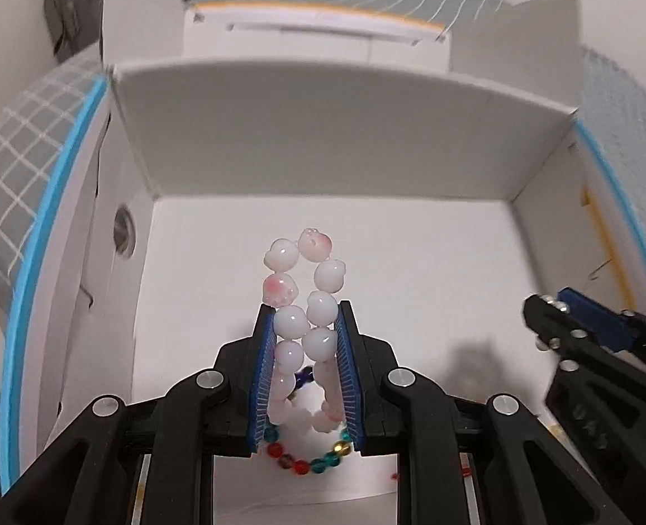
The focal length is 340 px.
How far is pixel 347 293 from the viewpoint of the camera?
0.232 metres

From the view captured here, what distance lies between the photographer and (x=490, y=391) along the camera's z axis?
0.212m

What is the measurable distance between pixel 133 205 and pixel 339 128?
14.5cm

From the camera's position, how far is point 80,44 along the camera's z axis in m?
0.478

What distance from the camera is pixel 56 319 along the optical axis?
0.343 ft

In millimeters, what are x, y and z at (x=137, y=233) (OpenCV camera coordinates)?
(-126, -18, 208)

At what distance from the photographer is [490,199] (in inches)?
11.41

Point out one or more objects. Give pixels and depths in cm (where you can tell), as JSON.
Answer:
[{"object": "pink-and-white bead bracelet", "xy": [303, 297]}, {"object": "open white box", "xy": [335, 158], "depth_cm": 22.9}]

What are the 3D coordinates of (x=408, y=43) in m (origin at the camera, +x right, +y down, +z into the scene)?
(0.112, -0.273, 0.361)

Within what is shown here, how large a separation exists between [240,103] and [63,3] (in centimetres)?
68.0

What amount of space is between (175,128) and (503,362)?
278 millimetres

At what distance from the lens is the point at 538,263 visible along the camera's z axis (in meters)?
0.264

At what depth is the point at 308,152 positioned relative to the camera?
22.1 cm

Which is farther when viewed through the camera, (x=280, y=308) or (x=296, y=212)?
(x=296, y=212)

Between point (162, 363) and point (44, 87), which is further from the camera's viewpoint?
point (44, 87)

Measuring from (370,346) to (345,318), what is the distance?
1.8 cm

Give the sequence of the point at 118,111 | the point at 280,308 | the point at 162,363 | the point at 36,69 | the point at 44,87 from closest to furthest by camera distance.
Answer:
the point at 280,308 < the point at 118,111 < the point at 162,363 < the point at 44,87 < the point at 36,69

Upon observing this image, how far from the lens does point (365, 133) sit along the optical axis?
8.28 inches
